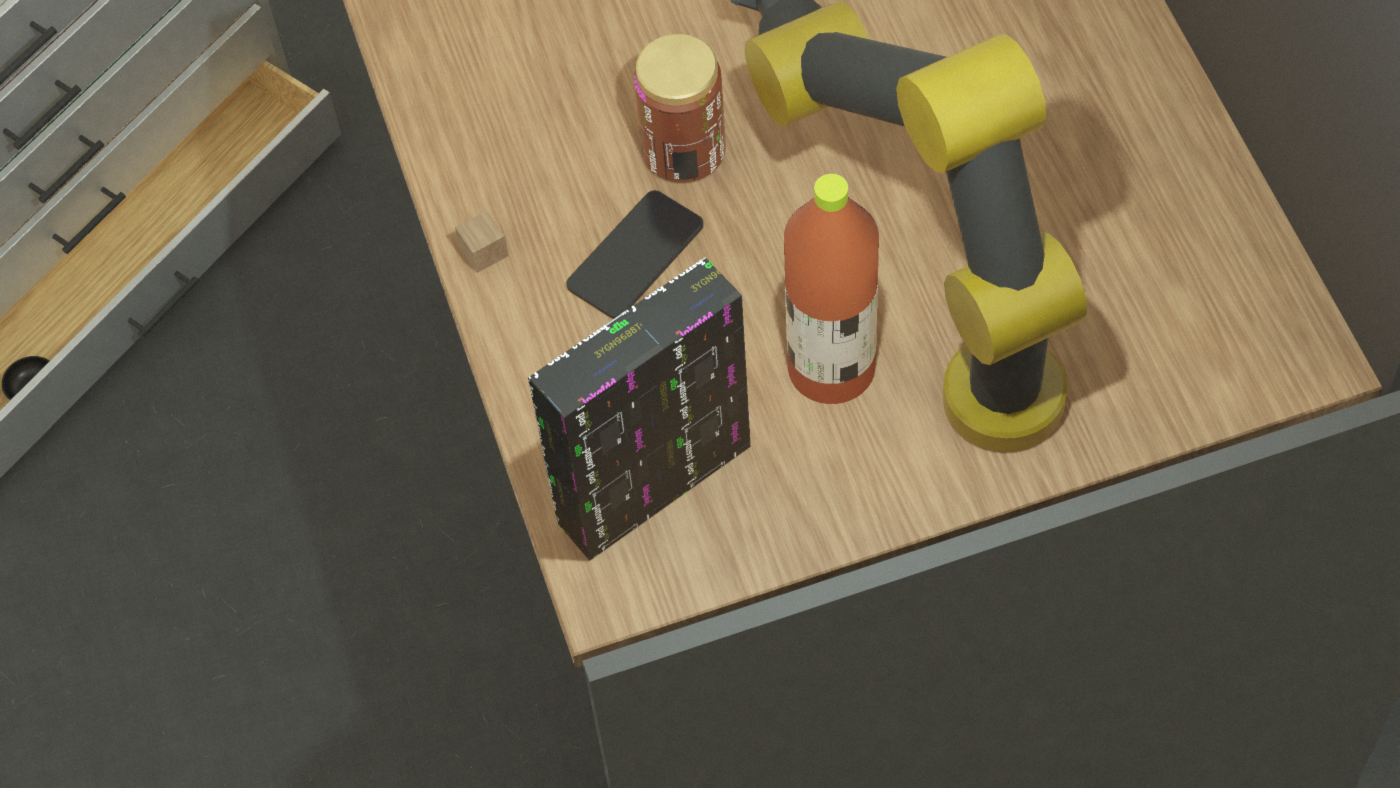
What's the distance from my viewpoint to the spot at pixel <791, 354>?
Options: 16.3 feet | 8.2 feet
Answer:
8.2 feet
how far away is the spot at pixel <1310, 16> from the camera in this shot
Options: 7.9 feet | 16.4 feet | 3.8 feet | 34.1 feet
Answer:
7.9 feet
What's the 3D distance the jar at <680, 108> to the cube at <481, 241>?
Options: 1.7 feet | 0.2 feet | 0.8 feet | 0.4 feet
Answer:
0.8 feet
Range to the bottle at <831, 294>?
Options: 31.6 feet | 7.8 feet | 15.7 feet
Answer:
7.8 feet
